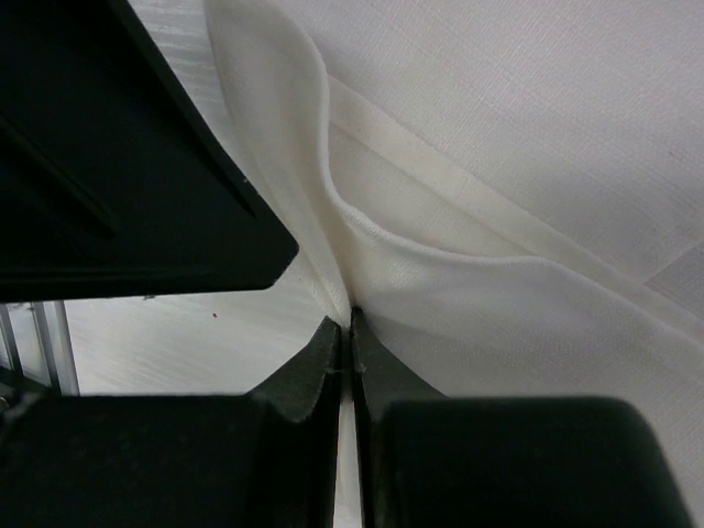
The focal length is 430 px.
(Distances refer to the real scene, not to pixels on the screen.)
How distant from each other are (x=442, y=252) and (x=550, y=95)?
5.1 centimetres

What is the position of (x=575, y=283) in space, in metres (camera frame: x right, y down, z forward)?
(0.064, 0.005, 0.121)

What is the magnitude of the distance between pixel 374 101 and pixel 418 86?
13 mm

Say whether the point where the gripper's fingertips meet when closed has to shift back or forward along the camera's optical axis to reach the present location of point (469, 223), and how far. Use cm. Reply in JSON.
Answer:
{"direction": "back", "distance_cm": 2.2}

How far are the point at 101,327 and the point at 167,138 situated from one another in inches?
6.84

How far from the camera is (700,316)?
0.113 metres

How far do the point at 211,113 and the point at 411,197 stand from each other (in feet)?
0.247

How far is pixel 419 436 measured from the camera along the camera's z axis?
33 millimetres

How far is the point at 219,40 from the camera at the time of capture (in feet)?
0.439

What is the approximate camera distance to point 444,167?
0.405 ft

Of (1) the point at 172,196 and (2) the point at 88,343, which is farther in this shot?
(2) the point at 88,343

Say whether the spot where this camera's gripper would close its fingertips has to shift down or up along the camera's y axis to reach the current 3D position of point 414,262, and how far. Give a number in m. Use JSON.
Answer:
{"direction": "up", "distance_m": 0.022}

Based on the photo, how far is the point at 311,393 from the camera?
0.083 metres

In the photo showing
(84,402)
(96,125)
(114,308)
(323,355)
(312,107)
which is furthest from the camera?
(114,308)

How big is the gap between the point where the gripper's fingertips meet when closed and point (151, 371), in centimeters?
11.6

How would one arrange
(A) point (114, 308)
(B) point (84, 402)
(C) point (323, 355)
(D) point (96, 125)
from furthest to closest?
(A) point (114, 308) → (C) point (323, 355) → (D) point (96, 125) → (B) point (84, 402)

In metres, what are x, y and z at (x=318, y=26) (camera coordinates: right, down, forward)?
(-0.009, -0.069, 0.124)

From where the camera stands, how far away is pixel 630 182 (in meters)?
0.108

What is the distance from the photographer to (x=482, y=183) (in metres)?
0.121

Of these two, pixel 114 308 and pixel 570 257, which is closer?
pixel 570 257

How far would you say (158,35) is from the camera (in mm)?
145

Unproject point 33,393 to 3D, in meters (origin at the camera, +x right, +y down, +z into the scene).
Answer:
(-0.177, 0.072, 0.238)

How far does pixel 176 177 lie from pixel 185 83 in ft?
0.298

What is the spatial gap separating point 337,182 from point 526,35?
65 millimetres

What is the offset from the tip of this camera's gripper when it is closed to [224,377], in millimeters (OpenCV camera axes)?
(-54, 29, 41)

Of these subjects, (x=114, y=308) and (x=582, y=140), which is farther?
(x=114, y=308)

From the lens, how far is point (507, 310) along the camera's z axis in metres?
0.131
